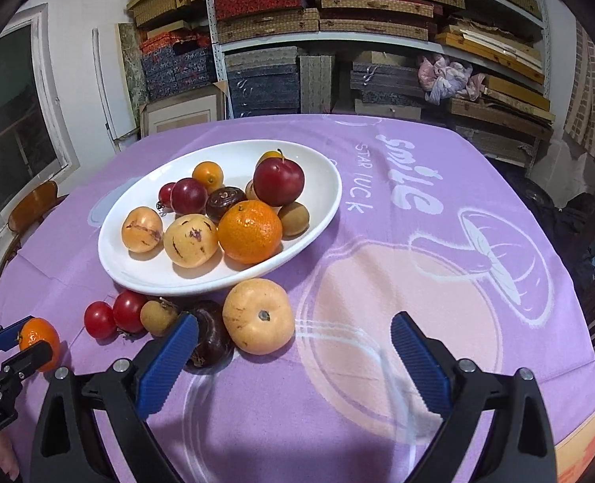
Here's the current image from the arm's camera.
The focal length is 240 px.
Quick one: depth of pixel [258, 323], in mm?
About 128 millimeters
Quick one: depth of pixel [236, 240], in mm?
About 165 millimeters
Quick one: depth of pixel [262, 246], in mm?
About 166 millimeters
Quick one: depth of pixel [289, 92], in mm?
About 1119 millimeters
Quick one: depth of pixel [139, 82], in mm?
About 1109 millimeters
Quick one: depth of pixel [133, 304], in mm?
About 141 millimeters
